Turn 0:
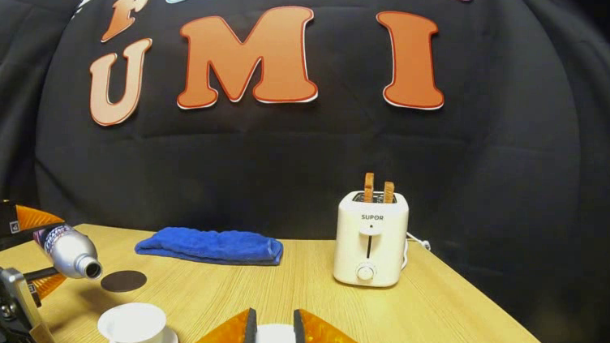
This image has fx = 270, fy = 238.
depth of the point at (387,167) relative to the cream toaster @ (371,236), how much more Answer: Approximately 20.1 cm
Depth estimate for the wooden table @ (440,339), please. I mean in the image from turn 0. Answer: Approximately 23.3 cm
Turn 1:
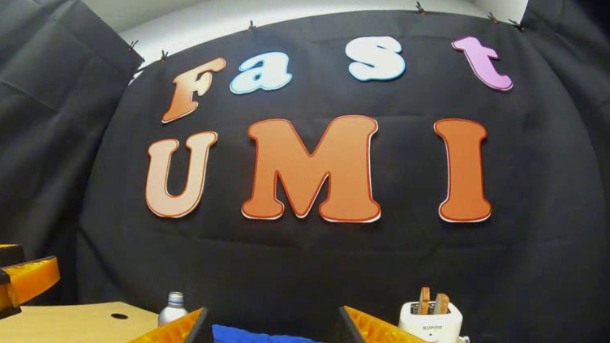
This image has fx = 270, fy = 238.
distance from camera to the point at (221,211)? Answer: Approximately 71.6 cm
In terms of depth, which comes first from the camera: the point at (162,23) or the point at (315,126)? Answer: The point at (315,126)
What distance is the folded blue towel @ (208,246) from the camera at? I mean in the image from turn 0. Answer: Approximately 55.0 cm
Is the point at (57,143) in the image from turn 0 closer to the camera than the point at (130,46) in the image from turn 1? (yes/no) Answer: Yes
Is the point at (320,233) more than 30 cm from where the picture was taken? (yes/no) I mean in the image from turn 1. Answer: Yes
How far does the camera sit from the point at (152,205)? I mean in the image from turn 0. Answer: Approximately 68.3 cm
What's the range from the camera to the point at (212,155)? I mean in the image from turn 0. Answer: Approximately 65.3 cm
